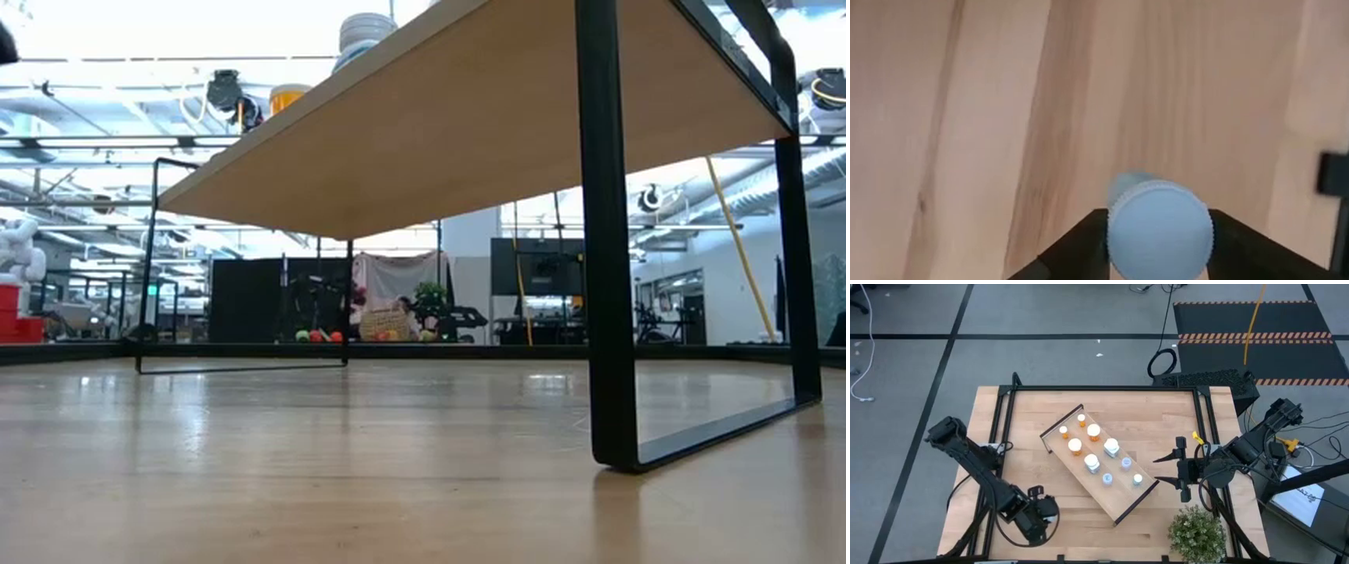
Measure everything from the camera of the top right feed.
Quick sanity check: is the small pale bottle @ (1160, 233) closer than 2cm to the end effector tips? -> yes
